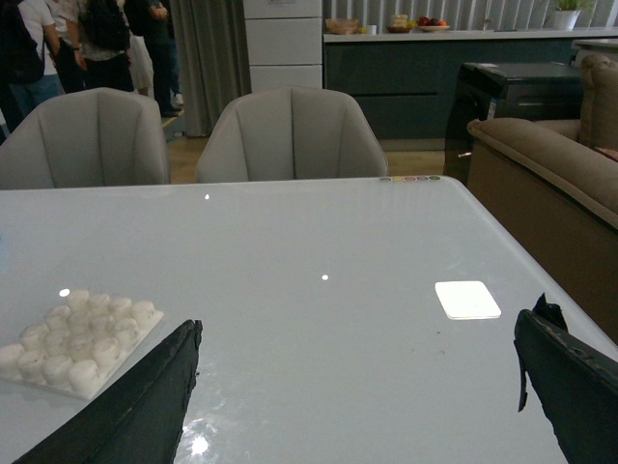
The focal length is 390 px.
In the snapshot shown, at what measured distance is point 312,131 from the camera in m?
0.986

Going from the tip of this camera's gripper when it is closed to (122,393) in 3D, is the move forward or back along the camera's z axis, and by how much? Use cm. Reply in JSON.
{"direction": "back", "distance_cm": 2.8}

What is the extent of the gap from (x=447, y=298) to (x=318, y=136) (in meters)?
0.604

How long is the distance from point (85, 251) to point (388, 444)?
21.87 inches

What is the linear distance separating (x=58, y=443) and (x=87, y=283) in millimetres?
570

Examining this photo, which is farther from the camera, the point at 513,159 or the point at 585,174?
the point at 513,159

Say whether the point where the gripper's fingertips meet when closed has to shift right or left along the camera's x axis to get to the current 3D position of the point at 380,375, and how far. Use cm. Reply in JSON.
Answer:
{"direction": "right", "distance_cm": 6.8}

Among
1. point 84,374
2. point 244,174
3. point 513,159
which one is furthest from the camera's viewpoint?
point 513,159

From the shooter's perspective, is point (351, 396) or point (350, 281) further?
point (350, 281)

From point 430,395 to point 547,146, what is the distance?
110.1 centimetres

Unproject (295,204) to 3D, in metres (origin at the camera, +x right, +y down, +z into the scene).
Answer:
(-0.027, -0.064, 0.773)

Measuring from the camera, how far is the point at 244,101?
973 mm

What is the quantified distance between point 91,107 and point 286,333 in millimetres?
883

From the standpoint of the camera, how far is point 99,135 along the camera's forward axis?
100.9 centimetres

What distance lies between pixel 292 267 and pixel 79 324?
284mm

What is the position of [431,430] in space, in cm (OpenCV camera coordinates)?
(11.2, 17.9, 35.2)

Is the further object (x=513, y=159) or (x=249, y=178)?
(x=513, y=159)

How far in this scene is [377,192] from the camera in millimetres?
814

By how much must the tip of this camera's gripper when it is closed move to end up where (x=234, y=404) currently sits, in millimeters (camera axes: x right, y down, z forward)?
(-82, 143, 277)

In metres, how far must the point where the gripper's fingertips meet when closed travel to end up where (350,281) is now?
0.454

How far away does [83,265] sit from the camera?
0.601m

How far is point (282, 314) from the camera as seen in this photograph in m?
0.492

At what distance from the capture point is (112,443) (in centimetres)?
6.4

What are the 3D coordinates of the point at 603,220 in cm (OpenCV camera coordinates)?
(73.4, -3.9, 95.2)

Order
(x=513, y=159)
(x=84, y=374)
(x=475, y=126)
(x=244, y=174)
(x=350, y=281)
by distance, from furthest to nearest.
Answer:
(x=475, y=126)
(x=513, y=159)
(x=244, y=174)
(x=350, y=281)
(x=84, y=374)

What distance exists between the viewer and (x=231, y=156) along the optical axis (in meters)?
0.945

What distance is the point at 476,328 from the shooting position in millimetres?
464
